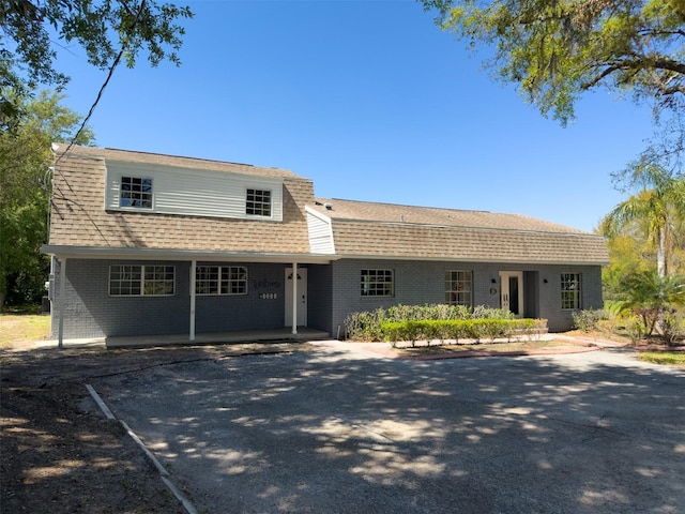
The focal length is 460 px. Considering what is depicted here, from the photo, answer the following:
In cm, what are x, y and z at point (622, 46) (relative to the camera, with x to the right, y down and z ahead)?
(651, -489, 1063)

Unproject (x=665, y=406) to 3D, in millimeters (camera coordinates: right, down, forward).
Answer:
(5192, 2402, 7352)

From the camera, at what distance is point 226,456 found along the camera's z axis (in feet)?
16.5

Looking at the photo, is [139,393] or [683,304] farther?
[683,304]

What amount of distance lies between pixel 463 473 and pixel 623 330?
52.2 ft

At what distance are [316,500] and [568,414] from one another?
458 cm

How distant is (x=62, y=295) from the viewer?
1244 cm

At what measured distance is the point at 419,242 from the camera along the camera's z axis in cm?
1608

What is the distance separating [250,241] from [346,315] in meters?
4.04

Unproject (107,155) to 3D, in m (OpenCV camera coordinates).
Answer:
(-7.77, -3.34, 15.10)

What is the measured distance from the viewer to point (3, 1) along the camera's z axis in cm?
637

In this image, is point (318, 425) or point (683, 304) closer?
point (318, 425)

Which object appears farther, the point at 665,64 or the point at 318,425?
the point at 665,64

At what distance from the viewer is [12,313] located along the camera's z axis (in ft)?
76.8

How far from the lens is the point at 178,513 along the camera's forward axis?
3.60m

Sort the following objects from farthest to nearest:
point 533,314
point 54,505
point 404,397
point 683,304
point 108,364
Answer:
1. point 533,314
2. point 683,304
3. point 108,364
4. point 404,397
5. point 54,505

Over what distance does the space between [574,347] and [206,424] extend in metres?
12.0

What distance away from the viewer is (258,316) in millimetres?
16328

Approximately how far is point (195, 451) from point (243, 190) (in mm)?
11762

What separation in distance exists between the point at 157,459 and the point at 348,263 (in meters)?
10.7

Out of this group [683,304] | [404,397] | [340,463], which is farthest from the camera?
[683,304]

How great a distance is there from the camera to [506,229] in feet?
57.6

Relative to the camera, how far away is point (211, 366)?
10.4 metres
